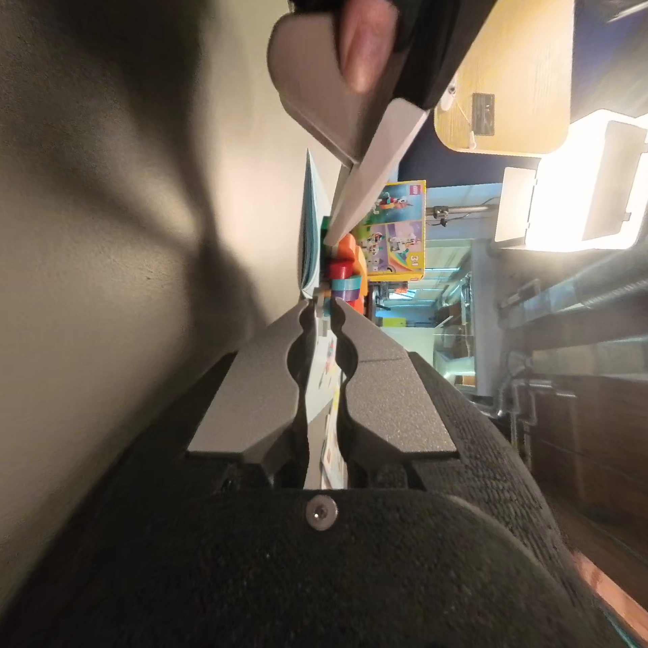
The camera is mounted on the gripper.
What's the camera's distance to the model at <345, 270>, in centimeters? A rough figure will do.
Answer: Estimated at 14 centimeters.
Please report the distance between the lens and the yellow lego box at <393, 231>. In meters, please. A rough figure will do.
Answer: It's about 0.53 meters away.
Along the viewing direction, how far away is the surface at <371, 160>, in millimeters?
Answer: It's 107 millimeters away.
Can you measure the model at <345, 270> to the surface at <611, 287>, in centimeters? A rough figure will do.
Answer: About 335 centimeters, straight-line.
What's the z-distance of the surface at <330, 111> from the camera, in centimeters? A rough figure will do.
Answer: The surface at <330, 111> sits about 10 centimeters away.
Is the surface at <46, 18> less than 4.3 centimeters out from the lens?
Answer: no
